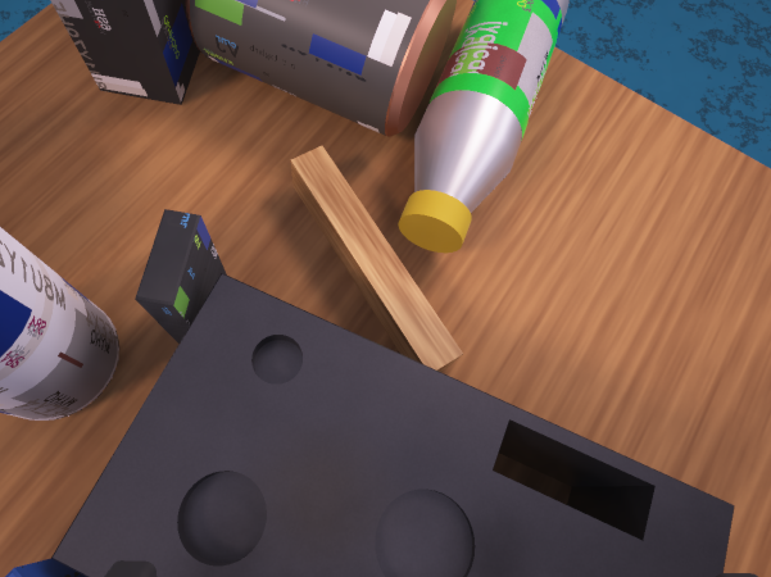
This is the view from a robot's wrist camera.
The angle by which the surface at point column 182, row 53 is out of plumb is 0 deg.
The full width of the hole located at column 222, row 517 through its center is 3 centimeters.
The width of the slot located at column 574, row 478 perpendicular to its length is 2 centimeters.
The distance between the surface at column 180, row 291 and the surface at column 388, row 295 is 9 centimeters.
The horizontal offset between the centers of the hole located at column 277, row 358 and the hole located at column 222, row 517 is 5 centimeters.
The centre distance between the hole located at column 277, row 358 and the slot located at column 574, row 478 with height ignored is 10 centimeters.
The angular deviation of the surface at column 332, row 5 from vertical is 58 deg.
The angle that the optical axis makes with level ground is 68 deg.
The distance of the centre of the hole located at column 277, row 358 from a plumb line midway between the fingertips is 7 centimeters.
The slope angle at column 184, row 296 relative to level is 90 deg.
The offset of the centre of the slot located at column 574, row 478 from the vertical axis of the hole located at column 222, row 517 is 11 centimeters.
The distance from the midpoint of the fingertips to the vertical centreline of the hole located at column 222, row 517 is 5 centimeters.
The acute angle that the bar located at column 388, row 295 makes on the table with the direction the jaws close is 58 deg.
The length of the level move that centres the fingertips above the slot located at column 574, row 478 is 6 centimeters.
